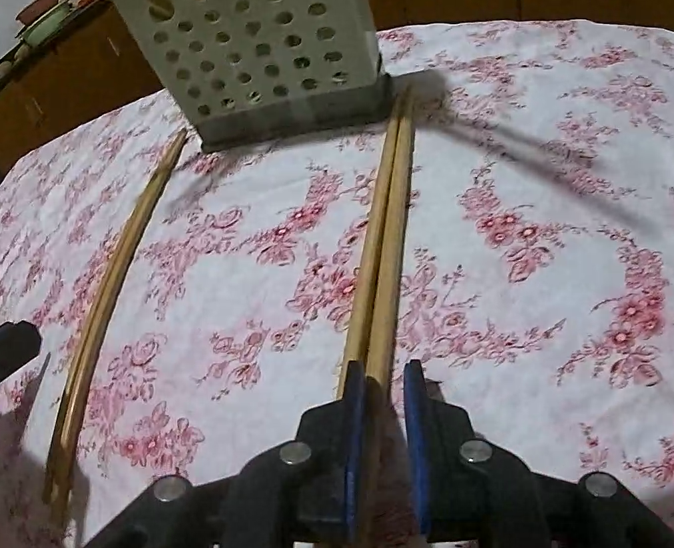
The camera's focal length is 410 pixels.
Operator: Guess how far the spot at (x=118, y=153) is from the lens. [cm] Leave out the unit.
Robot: 32.2
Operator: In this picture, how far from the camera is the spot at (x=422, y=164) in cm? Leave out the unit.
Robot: 19.3
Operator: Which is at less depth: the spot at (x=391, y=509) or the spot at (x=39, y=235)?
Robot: spot at (x=391, y=509)
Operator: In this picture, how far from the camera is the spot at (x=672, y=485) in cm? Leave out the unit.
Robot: 8.1
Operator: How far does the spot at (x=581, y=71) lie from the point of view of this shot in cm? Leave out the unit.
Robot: 21.0
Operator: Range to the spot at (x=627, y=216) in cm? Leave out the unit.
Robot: 14.1
